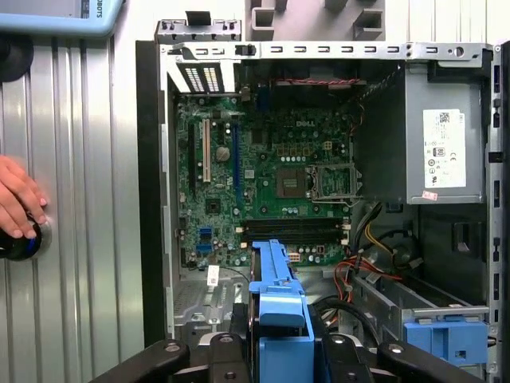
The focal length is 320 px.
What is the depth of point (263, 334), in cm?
12.0
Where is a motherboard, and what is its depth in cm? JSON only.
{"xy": [264, 175], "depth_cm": 44.5}
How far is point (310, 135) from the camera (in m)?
0.446
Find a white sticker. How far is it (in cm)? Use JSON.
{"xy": [443, 124], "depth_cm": 31.1}
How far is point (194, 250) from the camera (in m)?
0.443
